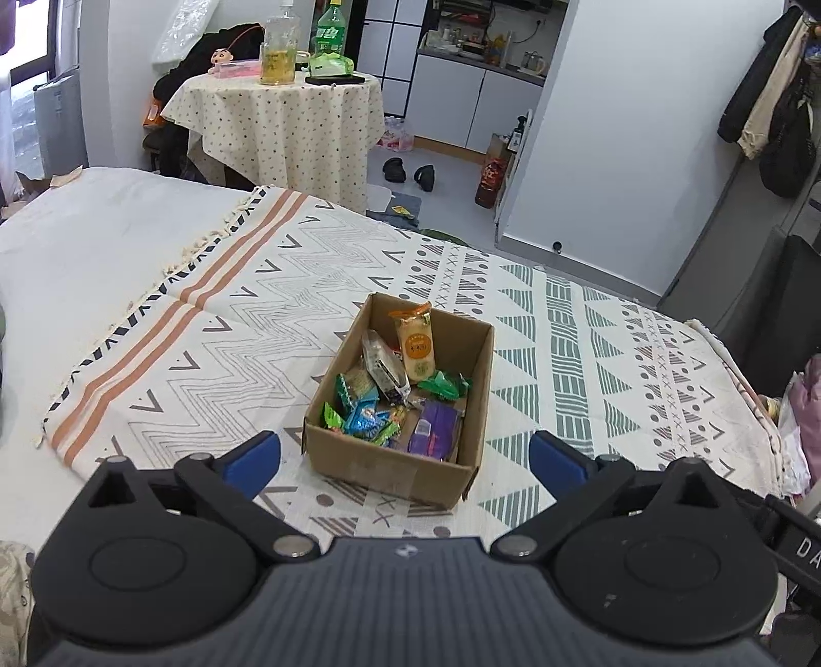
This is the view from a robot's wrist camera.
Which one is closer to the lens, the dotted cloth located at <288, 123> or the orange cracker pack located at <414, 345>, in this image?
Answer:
the orange cracker pack
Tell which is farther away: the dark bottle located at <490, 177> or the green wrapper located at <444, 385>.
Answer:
the dark bottle
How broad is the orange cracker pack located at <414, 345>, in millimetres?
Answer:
around 38 millimetres
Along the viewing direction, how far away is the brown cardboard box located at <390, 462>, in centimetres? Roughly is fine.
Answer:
around 31 centimetres
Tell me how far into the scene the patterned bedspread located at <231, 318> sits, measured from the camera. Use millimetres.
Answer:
around 517 millimetres
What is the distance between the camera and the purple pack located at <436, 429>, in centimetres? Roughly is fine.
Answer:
around 38 centimetres
